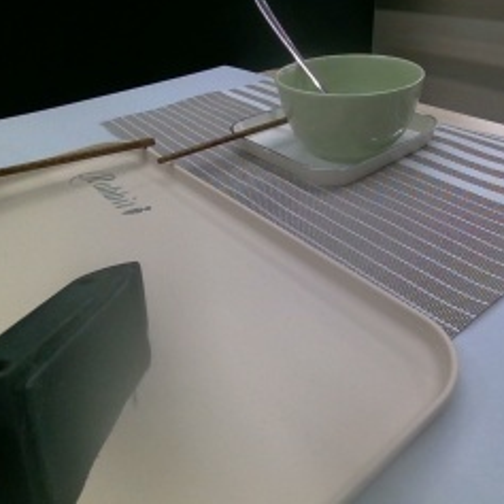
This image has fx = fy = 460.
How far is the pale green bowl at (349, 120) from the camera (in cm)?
35.0
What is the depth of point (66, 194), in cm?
35.6
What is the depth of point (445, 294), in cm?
24.9
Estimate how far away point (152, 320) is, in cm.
23.8
